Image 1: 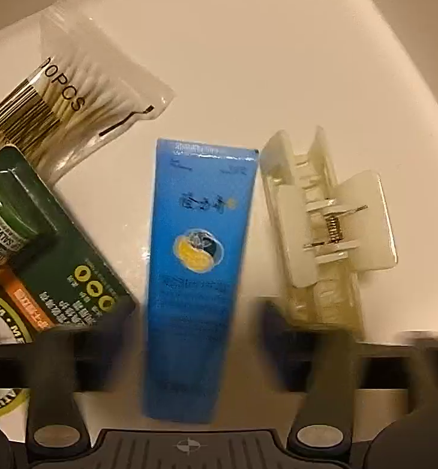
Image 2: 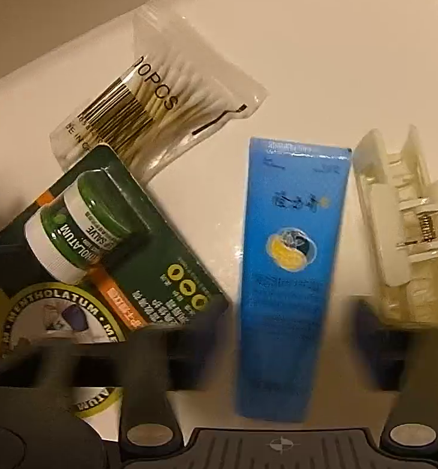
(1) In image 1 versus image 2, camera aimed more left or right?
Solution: right
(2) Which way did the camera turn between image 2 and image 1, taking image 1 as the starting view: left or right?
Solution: left
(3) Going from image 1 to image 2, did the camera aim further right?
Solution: no
